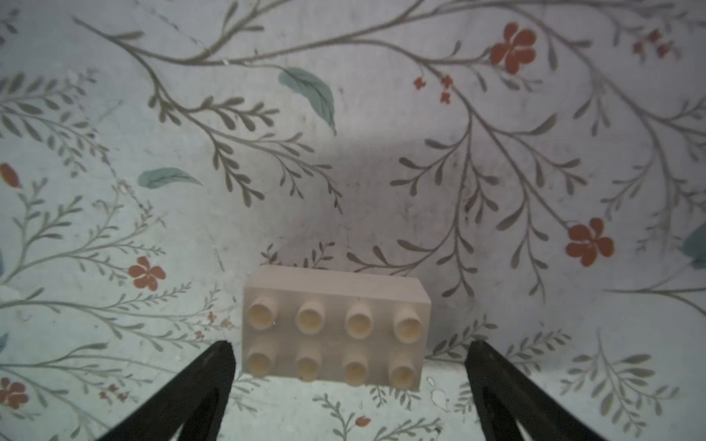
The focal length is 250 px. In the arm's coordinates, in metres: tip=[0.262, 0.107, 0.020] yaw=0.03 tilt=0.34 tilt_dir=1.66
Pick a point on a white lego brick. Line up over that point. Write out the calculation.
White lego brick: at (335, 327)
Going straight down, the gripper lands at: (351, 356)
Offset right in the picture ≈ -0.005 m
Offset up in the picture ≈ 0.017 m
Picture right, in the arm's axes = (cos(yaw), sin(yaw)) = (cos(0.03), sin(0.03)) = (1.000, 0.030)
Picture up, in the arm's axes = (-sin(yaw), cos(yaw)) = (-0.030, 1.000)
Move = offset right · picture right + offset up · picture up = -0.005 · (1.000, 0.030) + 0.017 · (-0.030, 1.000) = (-0.006, 0.017) m
Goal = tip + move = (0.262, 0.107) + (-0.006, 0.017) = (0.256, 0.124) m
Distance to move = √((-0.006)² + 0.017²) = 0.018 m
Lined up already (within 0.02 m)? 0.018 < 0.02, so yes
